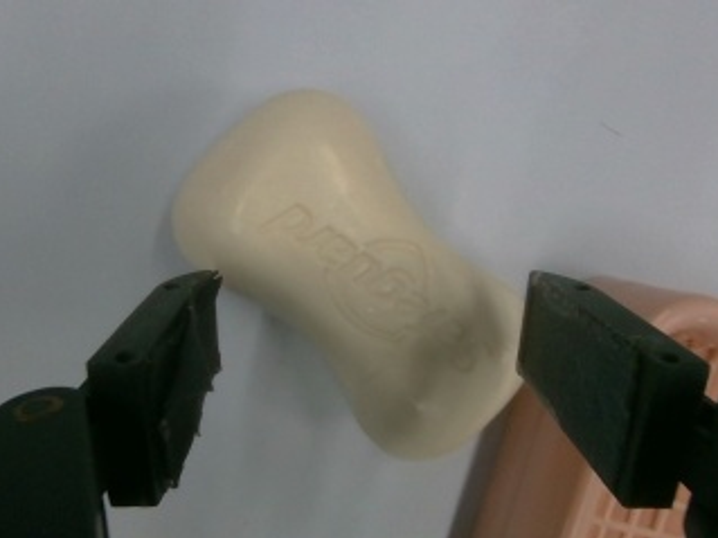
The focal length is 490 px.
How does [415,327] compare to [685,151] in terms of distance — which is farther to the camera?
[685,151]

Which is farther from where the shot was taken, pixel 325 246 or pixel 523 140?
pixel 523 140

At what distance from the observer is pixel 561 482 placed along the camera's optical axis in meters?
0.126

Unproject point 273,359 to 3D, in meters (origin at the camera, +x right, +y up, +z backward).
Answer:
(-0.024, -0.025, -0.136)

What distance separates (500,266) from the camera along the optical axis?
146 mm

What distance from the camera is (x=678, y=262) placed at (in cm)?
15.8

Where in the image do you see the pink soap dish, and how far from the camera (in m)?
(557, 476), 0.128 m

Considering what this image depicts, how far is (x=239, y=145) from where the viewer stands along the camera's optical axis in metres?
0.120

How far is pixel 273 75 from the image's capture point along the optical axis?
12.6 cm

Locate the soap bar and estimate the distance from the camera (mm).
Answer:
(359,280), 119 mm

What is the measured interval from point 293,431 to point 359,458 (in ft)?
0.071

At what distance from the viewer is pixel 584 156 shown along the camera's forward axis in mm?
147

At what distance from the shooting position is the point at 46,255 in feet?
0.394

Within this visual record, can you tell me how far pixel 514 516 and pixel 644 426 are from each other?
0.083m

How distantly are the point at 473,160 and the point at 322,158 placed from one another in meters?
0.047

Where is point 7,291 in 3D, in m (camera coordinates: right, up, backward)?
(-0.091, -0.006, -0.119)

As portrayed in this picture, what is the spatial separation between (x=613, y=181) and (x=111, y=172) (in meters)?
0.141

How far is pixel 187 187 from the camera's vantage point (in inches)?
4.81
